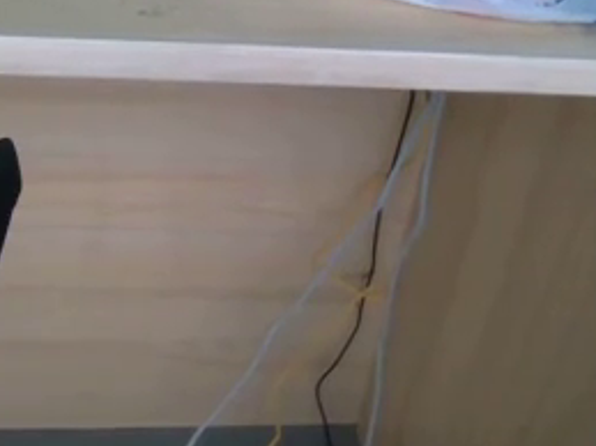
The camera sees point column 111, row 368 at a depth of 114 centimetres.
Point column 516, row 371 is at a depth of 69 centimetres.
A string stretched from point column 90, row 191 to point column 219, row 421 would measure 50 centimetres.
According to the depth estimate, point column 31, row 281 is 100 centimetres from the camera.
